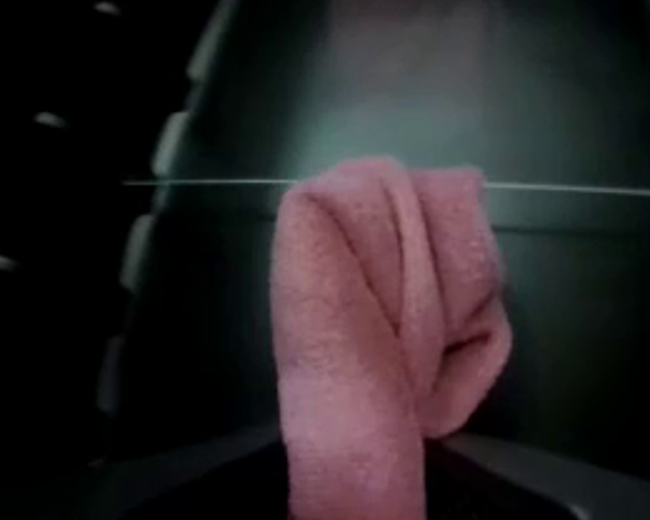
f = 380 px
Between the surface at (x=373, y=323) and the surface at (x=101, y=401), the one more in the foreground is the surface at (x=373, y=323).
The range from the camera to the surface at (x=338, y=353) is 7.5 centimetres.
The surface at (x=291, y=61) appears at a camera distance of 20.1 centimetres.
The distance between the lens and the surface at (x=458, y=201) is 9.3 centimetres.
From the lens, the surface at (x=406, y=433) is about 7.4 centimetres away.
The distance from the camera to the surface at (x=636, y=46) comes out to 13.8 centimetres.
